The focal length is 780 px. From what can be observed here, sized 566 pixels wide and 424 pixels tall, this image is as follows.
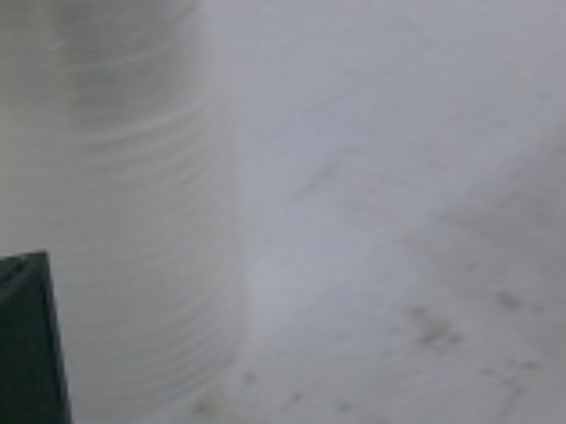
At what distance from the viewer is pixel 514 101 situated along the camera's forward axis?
0.380 metres

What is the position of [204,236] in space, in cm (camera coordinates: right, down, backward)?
(-2.0, 0.7, -20.7)

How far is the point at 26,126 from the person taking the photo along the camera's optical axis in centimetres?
17.5

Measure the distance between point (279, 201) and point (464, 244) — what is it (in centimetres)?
7.5

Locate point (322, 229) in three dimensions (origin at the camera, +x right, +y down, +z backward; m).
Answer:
(0.016, 0.007, -0.294)

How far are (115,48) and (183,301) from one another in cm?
7.0

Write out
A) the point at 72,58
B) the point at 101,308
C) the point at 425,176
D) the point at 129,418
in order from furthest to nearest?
the point at 425,176 > the point at 129,418 > the point at 101,308 > the point at 72,58

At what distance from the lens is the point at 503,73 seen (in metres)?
0.408

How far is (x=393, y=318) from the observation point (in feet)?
0.823

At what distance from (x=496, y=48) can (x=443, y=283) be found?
0.217m

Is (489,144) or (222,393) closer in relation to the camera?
(222,393)

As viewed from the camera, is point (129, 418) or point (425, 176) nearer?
point (129, 418)

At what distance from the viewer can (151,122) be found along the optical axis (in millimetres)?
180

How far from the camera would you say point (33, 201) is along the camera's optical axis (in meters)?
0.184

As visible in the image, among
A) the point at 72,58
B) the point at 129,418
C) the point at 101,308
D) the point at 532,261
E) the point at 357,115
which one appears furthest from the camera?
the point at 357,115

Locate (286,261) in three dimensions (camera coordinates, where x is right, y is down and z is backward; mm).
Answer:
(2, 18, -278)

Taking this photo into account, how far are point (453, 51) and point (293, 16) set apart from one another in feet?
0.339

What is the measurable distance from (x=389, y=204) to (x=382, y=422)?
0.367ft

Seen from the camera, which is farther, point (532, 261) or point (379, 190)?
point (379, 190)

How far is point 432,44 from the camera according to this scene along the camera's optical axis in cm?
43.9

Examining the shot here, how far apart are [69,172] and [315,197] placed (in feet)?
0.482

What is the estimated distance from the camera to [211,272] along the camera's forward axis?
0.705 ft

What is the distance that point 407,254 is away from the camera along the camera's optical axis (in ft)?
0.918
